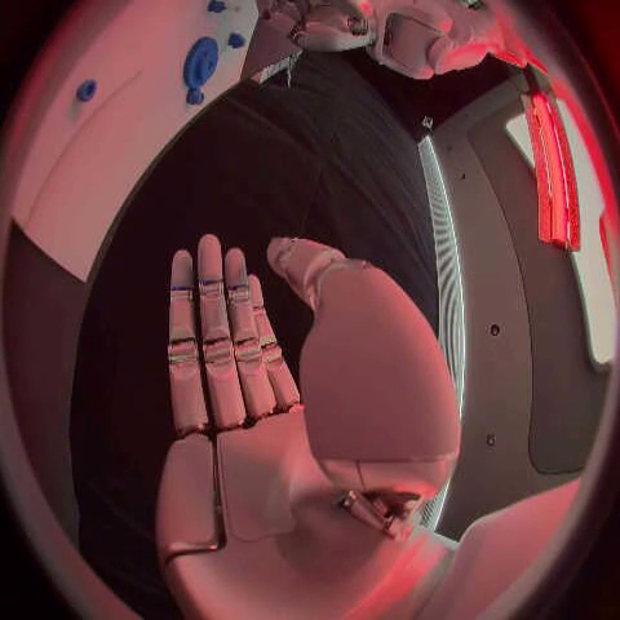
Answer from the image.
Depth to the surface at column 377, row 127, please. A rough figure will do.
1142 mm

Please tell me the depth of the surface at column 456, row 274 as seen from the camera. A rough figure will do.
1086 mm

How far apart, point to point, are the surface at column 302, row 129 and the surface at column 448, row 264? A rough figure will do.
1347 mm

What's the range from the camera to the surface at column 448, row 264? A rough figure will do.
1131 mm

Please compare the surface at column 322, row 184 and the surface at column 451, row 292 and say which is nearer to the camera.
the surface at column 322, row 184

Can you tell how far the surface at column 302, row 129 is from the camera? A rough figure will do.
812 mm

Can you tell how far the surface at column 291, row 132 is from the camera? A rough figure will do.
780 mm

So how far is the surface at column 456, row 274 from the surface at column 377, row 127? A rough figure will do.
1212 mm

